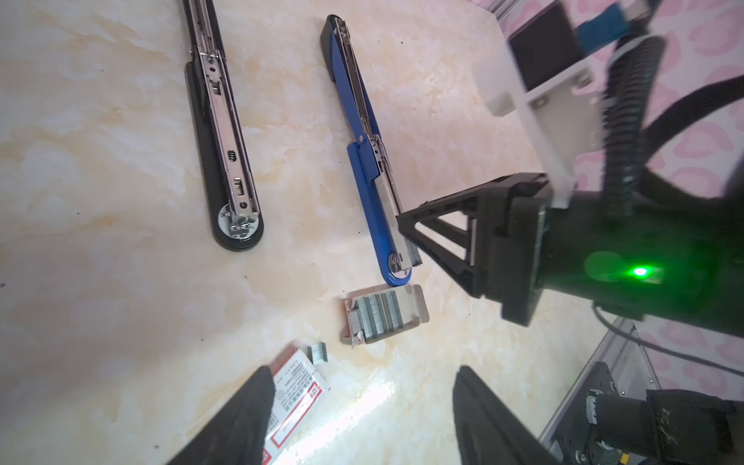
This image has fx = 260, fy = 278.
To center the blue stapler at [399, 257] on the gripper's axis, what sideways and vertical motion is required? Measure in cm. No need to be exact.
Right 4 cm and down 5 cm

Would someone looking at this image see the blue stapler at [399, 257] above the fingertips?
Yes

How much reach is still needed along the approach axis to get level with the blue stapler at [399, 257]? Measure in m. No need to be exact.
0.16 m

